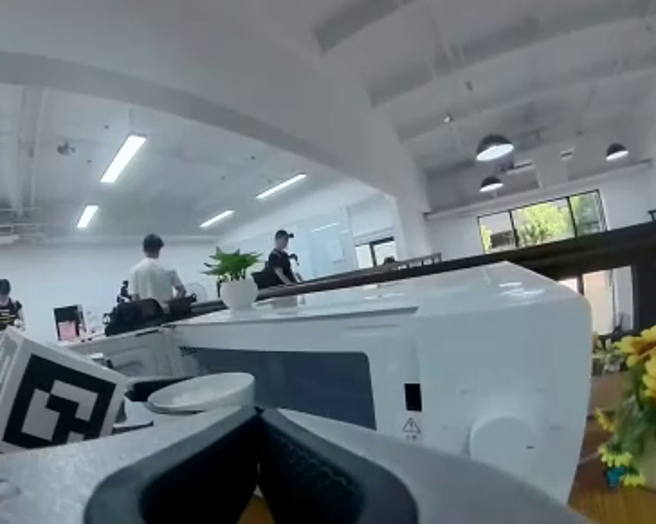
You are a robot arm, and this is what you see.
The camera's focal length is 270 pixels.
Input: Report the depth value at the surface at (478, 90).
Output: approximately 12 ft
